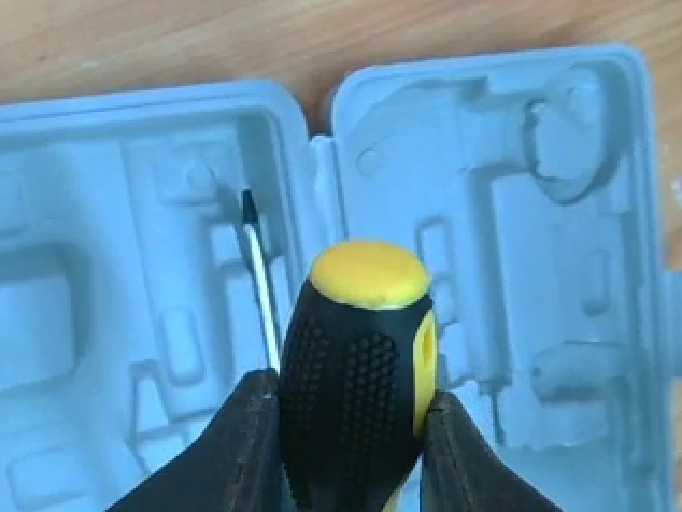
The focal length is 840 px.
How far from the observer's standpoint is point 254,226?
24.1 centimetres

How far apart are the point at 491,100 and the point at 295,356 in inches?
6.71

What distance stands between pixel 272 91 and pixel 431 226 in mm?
75

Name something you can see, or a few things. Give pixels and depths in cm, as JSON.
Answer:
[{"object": "grey case", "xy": [519, 233], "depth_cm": 27.8}, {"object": "screwdriver", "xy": [358, 353], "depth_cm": 12.0}]

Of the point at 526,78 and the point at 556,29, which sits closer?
the point at 526,78

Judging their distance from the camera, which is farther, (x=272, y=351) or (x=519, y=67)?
(x=519, y=67)

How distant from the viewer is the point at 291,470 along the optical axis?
134mm

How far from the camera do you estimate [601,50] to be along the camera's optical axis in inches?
10.96

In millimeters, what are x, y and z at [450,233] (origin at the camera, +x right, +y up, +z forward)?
(37, 7, 281)

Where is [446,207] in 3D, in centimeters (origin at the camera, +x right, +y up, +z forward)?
(3.5, 1.6, 28.1)

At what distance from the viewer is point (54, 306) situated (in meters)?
0.219

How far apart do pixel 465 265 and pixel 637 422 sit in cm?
9.9

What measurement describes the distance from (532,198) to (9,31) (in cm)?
16.6

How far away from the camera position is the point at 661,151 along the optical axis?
1.067ft

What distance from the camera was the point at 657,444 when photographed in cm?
31.2

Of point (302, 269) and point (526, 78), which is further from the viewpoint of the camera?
point (526, 78)

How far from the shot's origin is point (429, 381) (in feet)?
0.422

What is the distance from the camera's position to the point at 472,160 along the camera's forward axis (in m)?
0.281
